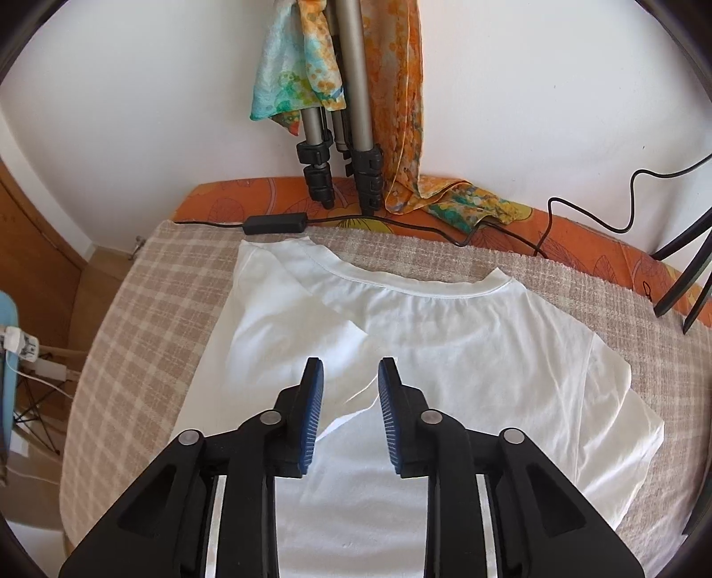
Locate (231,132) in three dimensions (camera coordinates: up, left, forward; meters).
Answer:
(0.201, 0.148, 0.276)

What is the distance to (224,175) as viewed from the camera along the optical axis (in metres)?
0.35

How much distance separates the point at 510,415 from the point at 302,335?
0.506ft

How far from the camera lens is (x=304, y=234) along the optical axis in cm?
25.7

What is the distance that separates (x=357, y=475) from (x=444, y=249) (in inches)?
7.33

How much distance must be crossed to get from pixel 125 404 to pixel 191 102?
355 millimetres

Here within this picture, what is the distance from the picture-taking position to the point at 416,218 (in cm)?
24.9

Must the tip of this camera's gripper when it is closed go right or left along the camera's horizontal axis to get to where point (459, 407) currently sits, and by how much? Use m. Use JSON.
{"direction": "right", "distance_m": 0.069}

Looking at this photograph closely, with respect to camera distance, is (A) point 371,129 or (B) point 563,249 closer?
(A) point 371,129

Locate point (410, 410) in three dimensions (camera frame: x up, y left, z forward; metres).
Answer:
(-0.039, -0.020, 0.084)

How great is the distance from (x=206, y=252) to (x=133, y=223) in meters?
0.59

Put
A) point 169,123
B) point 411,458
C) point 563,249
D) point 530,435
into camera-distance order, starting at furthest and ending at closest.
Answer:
point 169,123, point 563,249, point 530,435, point 411,458

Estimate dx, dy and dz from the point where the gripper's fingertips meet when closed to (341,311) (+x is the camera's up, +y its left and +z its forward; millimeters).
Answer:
(23, 7, 76)

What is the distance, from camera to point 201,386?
186mm

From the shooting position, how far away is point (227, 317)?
0.709 ft

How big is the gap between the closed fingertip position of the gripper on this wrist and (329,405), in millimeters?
48

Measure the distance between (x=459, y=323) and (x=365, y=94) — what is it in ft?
0.58

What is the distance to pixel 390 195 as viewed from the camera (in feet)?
0.78

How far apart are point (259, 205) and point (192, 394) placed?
224mm

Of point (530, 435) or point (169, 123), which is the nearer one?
point (530, 435)

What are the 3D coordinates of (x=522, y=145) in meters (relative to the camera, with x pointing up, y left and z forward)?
(0.136, -0.158, 0.189)

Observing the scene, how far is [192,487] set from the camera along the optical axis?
0.154 ft

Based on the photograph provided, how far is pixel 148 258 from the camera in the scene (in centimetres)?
29.5

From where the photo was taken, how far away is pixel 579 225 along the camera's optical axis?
222 millimetres

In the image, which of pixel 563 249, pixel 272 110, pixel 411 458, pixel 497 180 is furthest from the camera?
pixel 497 180

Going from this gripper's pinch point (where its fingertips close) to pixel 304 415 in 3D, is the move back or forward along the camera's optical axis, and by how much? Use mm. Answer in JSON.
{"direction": "back", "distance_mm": 48}

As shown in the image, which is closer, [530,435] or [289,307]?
[530,435]
